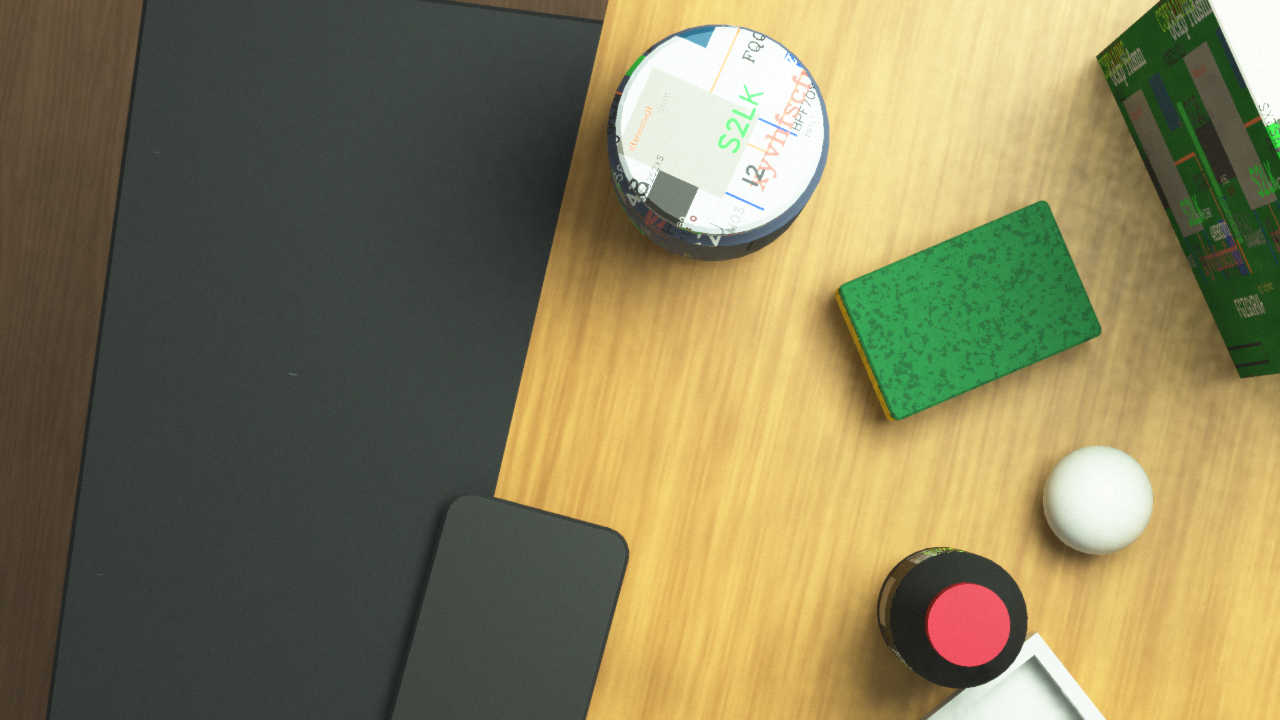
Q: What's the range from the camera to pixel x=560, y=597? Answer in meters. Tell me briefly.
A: Looks like 1.28 m.
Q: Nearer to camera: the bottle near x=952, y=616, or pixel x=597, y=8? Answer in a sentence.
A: The closer one is the bottle near x=952, y=616.
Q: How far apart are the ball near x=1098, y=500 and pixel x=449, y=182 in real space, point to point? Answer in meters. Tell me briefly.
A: Estimated: 0.29 m.
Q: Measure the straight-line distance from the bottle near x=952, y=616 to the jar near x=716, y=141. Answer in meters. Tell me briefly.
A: Estimated: 0.19 m.
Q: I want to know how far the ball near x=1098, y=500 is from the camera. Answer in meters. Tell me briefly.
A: Somewhere near 1.25 m.
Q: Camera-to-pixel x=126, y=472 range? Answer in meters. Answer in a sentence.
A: The depth is 1.29 m.
